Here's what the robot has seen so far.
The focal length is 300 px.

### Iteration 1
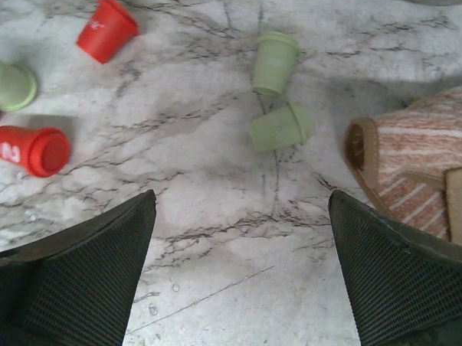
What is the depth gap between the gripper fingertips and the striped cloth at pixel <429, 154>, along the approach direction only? 4.9cm

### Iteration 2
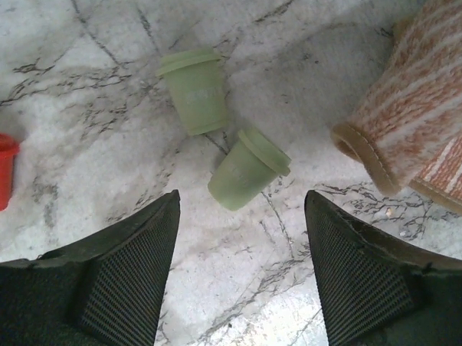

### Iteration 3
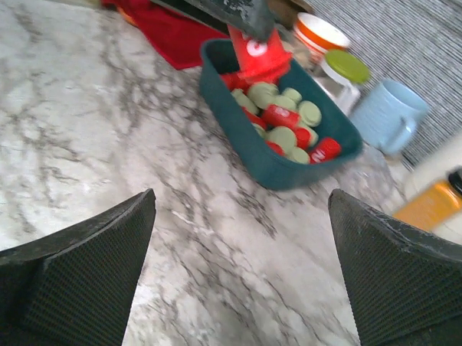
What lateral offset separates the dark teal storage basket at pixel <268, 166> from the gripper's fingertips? right 2.9cm
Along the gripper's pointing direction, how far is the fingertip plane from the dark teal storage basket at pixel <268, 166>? 12.7cm
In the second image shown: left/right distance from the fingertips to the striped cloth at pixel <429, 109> right 8.1cm
